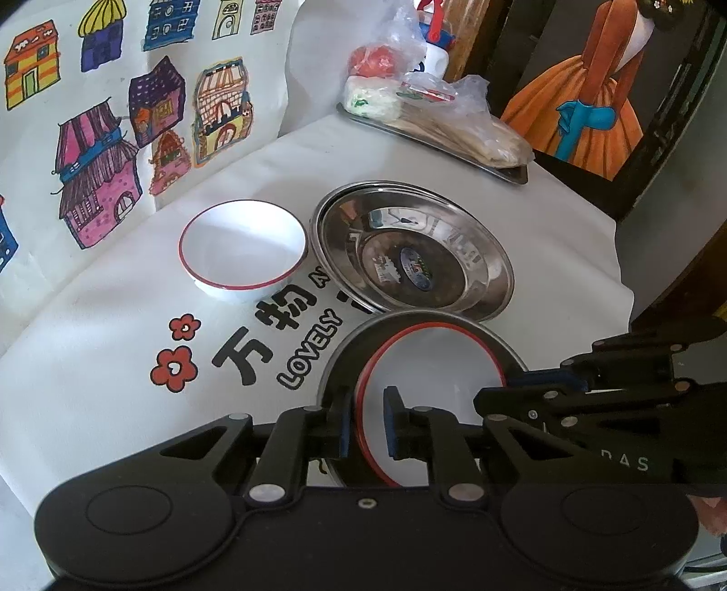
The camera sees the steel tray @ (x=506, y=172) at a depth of 44.5 cm.
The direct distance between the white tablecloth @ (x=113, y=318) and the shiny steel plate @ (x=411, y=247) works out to 25.3 cm.
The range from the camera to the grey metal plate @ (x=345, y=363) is 16.0 cm.
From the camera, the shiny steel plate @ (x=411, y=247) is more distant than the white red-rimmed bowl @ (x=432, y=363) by 12.3 cm.
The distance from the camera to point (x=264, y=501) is 5.5 cm.
